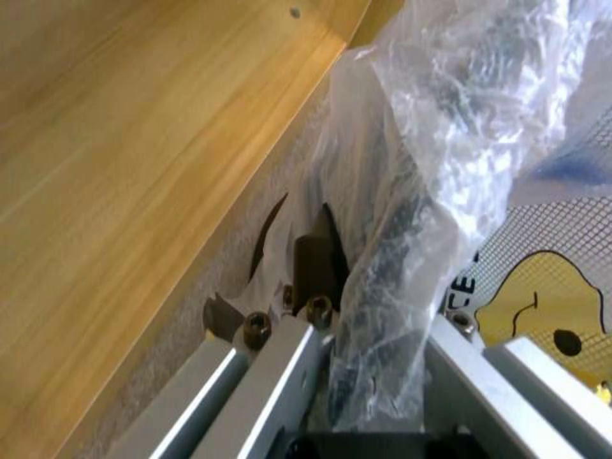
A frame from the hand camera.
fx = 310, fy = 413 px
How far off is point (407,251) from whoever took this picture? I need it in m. 0.091
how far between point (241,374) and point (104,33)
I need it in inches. 13.2
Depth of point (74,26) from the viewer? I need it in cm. 29.7
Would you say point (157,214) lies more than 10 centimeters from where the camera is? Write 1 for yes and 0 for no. 1
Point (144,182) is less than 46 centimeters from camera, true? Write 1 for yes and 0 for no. 1
